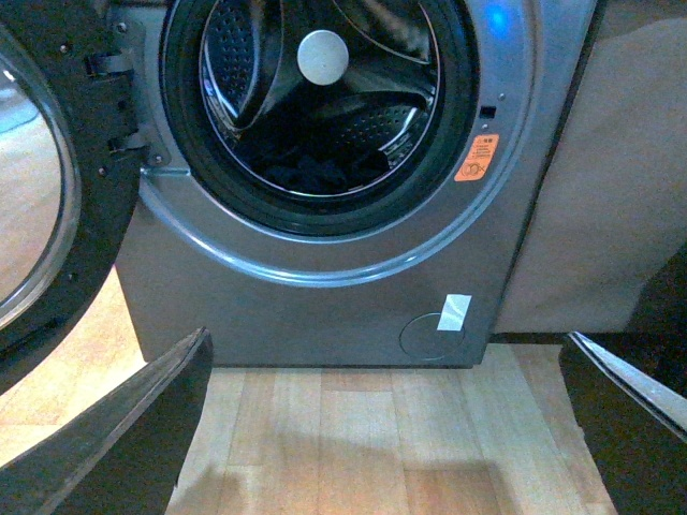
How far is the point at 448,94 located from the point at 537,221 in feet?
0.770

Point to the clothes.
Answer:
[311,173]

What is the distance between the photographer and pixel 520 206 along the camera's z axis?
0.600 meters

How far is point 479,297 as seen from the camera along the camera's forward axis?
69.7 cm

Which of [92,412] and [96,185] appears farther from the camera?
[96,185]

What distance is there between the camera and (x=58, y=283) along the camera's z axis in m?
0.468

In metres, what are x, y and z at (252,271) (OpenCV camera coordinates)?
(-0.134, 0.012, 0.635)

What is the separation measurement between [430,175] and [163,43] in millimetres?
366

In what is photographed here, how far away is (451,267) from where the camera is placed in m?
0.657

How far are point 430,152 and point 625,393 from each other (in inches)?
21.93

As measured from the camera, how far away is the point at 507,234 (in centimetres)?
62.5

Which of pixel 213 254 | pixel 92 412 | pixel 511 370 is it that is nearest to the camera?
pixel 92 412

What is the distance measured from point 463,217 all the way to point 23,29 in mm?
519

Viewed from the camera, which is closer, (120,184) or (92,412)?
(92,412)

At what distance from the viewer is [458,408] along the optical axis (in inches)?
28.74

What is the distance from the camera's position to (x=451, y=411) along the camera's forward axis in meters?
0.726

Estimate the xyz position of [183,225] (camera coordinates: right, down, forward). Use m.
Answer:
(-0.219, -0.052, 0.586)

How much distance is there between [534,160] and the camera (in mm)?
562
